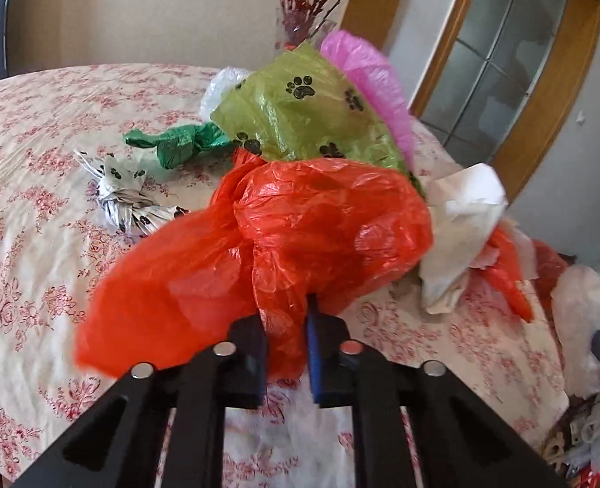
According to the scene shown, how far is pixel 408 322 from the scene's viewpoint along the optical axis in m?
0.169

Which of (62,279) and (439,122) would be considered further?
(439,122)

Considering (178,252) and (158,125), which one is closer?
(178,252)

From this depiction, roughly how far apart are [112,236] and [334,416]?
16.8cm

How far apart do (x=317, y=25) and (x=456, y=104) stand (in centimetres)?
113.6

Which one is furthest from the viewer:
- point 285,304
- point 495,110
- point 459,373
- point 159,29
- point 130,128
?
point 495,110

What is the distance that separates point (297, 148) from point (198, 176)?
4.23 inches

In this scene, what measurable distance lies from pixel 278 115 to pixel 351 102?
4.4cm

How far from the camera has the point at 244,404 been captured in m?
0.066

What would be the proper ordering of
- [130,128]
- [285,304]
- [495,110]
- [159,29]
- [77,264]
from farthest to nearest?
[495,110], [159,29], [130,128], [77,264], [285,304]

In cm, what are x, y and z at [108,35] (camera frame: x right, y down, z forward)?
(-65.8, -71.1, 54.1)

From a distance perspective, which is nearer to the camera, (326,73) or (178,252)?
(178,252)

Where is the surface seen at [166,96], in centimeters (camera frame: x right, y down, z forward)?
(-17.6, -19.4, 28.9)

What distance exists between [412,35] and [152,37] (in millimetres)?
888

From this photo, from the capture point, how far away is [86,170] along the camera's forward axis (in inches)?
6.69

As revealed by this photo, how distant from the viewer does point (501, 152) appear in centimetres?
134.2

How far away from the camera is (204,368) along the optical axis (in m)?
0.068

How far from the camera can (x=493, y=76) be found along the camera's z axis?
0.993 meters

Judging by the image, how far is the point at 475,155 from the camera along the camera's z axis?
1425 mm

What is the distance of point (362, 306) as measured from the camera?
168 millimetres

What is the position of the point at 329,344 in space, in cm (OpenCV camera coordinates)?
(1.0, 3.3, 8.3)

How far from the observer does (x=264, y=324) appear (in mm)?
95

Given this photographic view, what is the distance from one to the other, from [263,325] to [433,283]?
12.2cm
